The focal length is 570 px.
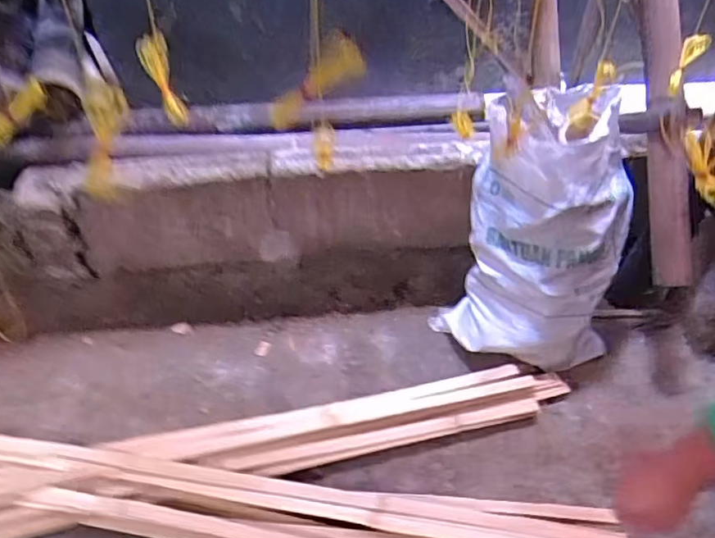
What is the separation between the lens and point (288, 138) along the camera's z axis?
1081 millimetres

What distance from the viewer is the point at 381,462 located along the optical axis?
0.93 meters

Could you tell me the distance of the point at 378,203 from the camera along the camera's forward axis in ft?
3.46

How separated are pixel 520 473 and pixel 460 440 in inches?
4.11

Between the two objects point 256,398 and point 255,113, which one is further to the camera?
point 255,113

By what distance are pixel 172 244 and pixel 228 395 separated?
291 millimetres

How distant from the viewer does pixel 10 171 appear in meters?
1.00

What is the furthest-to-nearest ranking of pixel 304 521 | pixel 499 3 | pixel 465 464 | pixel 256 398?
pixel 499 3, pixel 256 398, pixel 465 464, pixel 304 521

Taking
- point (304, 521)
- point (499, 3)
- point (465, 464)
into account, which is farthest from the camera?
point (499, 3)

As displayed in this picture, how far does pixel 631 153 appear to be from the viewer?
104.2 centimetres

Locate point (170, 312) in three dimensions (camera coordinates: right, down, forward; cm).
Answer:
(-36.9, 8.7, 113.5)

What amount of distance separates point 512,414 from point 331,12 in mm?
935

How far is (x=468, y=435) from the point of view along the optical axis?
959 mm

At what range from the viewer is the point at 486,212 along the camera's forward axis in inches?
37.93

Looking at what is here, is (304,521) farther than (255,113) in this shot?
No

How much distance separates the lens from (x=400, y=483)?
0.91m

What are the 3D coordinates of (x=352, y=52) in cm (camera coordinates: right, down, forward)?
(-1.2, -54.0, 143.8)

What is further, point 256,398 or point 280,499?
point 256,398

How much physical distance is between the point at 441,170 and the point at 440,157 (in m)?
0.02

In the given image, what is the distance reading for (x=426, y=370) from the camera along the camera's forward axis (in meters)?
1.09

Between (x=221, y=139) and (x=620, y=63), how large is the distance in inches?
36.75

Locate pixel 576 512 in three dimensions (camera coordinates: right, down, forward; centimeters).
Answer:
(33.2, 37.0, 87.4)

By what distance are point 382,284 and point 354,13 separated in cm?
62.7
